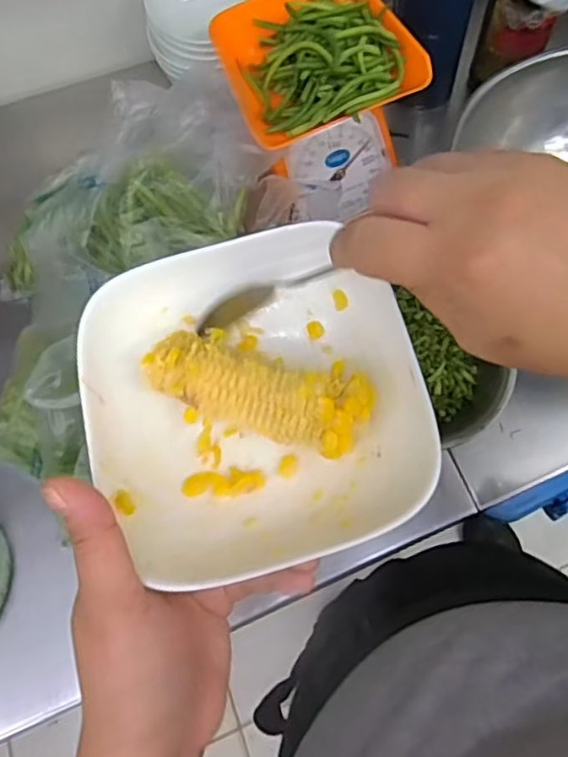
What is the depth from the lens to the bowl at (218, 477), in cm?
30.1
